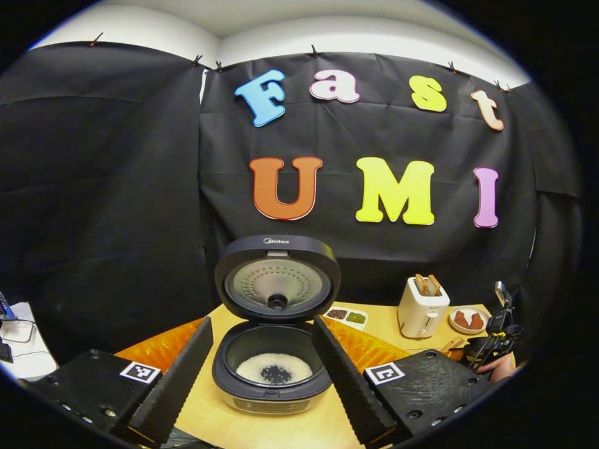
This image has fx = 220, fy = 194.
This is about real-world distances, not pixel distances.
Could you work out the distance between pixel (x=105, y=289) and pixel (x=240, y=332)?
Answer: 62.3 centimeters
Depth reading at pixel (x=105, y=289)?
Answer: 52.6 centimeters
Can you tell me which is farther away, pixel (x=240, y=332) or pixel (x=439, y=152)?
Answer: Pixel (x=439, y=152)
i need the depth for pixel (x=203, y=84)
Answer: 83.4 centimeters
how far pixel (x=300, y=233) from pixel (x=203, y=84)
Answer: 103.1 centimeters
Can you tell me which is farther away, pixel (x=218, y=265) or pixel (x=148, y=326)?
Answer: Pixel (x=148, y=326)
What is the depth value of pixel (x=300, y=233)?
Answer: 90.1 centimeters
